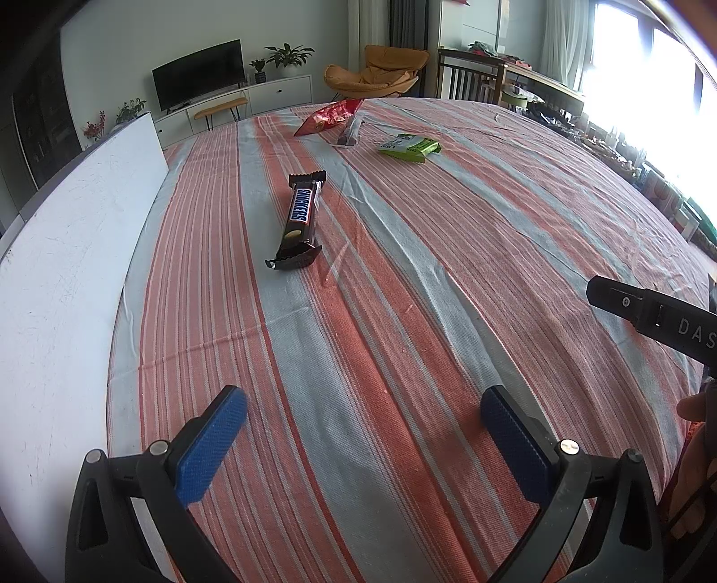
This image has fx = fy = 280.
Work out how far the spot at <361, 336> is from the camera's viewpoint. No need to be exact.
Around 13 cm.
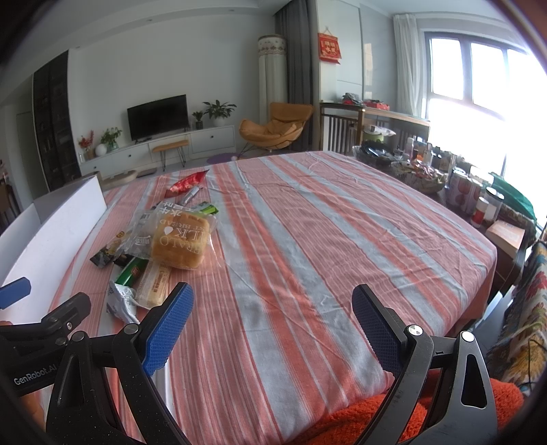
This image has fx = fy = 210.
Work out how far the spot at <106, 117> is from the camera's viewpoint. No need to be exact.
Around 204 cm.
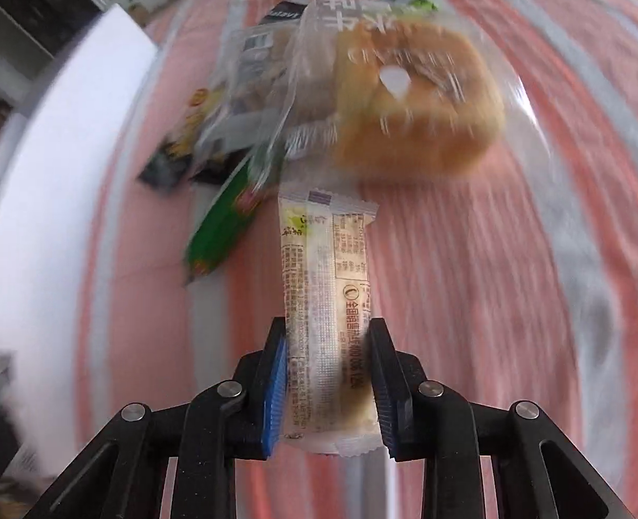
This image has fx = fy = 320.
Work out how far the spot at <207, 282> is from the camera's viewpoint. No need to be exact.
Around 17 cm.
